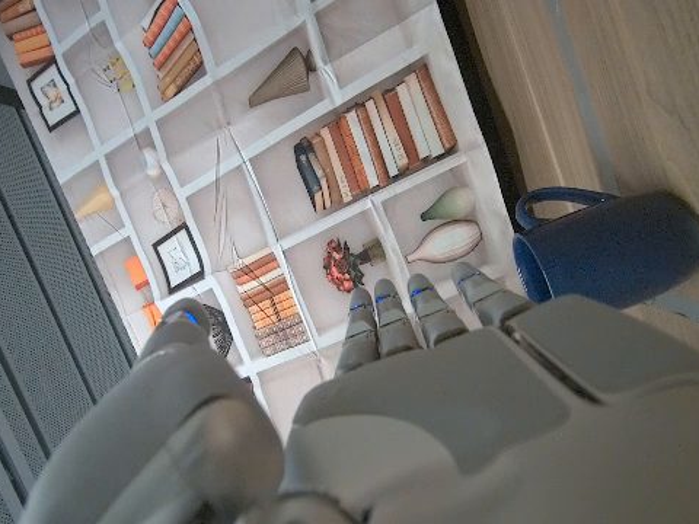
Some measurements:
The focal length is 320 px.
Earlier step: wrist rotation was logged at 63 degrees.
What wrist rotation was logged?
63 degrees
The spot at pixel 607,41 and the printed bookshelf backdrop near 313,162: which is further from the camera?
the printed bookshelf backdrop near 313,162
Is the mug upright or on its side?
The mug is lying on its side.
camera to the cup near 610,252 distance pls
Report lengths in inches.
9.9 inches
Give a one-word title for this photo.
Robotics
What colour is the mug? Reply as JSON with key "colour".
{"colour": "dark blue"}
